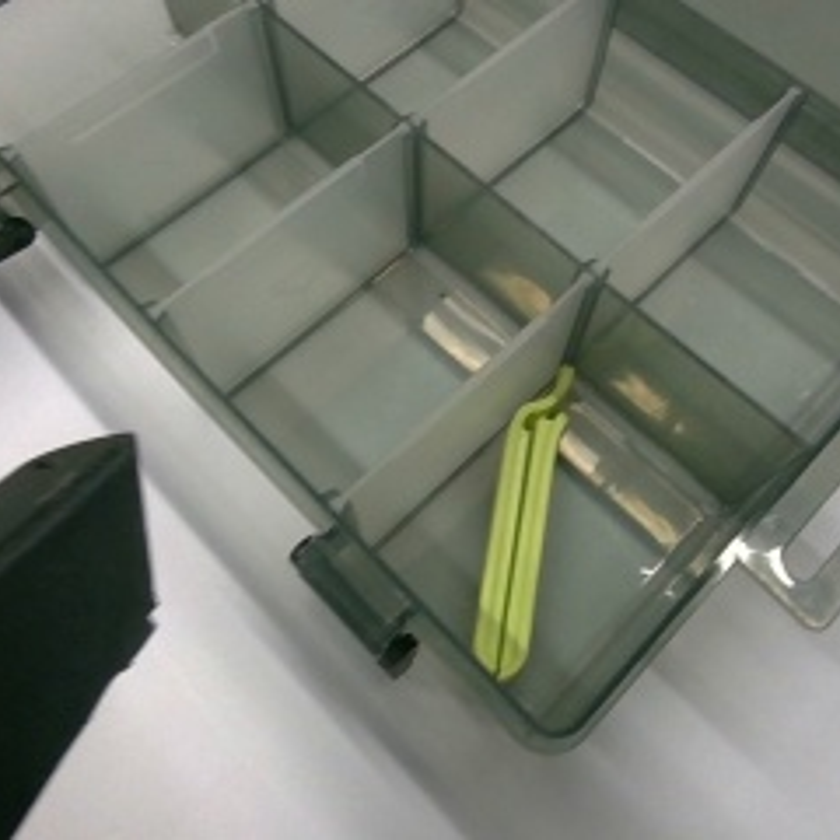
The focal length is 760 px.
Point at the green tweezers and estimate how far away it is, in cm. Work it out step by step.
Location: (519, 526)
Opposite edges: (490, 516), (549, 525)
Size in the image = √((549 - 490)² + (525 - 516)²) = 60 px
Actual size ≈ 1.2 cm
Depth = focal length × actual size / size in the image = 760 × 1.2 / 60 = 15.2 cm
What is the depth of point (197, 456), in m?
0.166
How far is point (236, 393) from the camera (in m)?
0.171
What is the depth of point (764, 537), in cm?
12.5
